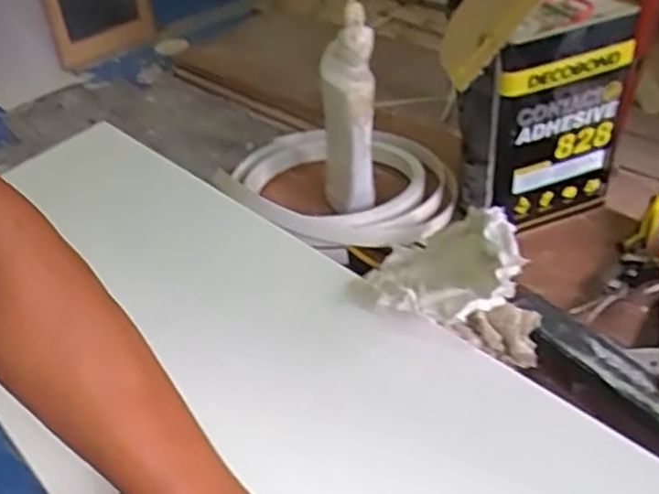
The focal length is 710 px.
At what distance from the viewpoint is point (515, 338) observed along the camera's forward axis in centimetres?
64.9

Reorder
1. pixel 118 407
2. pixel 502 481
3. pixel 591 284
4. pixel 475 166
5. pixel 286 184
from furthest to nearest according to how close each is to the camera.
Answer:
pixel 286 184 > pixel 475 166 > pixel 591 284 > pixel 502 481 > pixel 118 407

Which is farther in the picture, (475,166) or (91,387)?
(475,166)

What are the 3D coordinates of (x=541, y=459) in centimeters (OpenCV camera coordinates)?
(18.5, 18.6, 63.2)

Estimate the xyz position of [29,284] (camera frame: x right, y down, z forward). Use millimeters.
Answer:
(-171, 22, 401)

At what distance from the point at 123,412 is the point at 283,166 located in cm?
64.3

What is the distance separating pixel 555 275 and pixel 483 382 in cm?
19.8

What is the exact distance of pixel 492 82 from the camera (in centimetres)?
72.5

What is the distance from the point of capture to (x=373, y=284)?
0.709m

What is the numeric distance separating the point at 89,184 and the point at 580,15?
699mm

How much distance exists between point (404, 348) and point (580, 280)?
0.716ft

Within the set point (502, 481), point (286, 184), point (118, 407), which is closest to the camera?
point (118, 407)

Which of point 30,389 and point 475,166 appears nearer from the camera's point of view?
point 30,389

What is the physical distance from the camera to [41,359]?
0.407m

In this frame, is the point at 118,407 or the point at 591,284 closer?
the point at 118,407

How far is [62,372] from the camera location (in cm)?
40.7

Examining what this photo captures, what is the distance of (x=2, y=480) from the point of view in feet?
5.082

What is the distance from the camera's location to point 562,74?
0.708 meters

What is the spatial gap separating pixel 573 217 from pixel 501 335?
25.5 cm

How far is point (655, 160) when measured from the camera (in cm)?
226.6

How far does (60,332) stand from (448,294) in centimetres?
35.7

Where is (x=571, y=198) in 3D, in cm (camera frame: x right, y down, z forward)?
(27.7, -5.6, 82.8)

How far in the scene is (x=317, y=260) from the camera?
776mm
